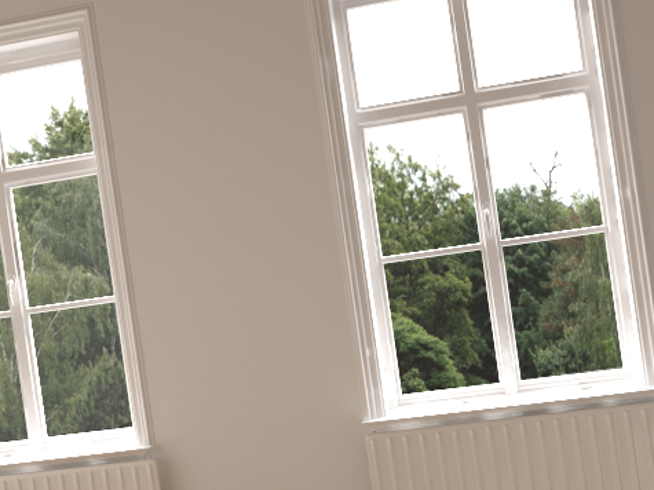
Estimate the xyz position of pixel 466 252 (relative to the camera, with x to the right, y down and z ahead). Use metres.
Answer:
(0.59, 0.03, 5.29)

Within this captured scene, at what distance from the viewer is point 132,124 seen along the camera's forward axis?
5298 mm

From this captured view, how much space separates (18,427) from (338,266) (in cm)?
172

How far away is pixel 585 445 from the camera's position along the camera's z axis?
194 inches

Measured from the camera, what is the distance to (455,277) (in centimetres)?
530

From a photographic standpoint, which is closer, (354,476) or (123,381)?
(354,476)

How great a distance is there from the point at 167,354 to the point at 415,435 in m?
1.13

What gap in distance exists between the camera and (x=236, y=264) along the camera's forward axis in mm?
5227

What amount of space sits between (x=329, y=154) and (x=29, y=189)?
145 cm

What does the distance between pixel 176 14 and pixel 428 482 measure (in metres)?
2.25

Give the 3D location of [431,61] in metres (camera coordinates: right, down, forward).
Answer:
(0.45, -0.79, 5.32)

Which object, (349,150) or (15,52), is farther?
(15,52)

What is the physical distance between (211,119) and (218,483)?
1.57 m

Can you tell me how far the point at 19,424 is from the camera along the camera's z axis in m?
5.59

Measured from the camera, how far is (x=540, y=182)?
5253 millimetres

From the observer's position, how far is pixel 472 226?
17.4 feet

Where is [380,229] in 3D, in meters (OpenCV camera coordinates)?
(0.23, -0.07, 5.35)

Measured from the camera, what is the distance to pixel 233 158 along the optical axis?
17.2 feet

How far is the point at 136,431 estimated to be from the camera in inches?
209

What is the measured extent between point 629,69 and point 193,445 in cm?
239
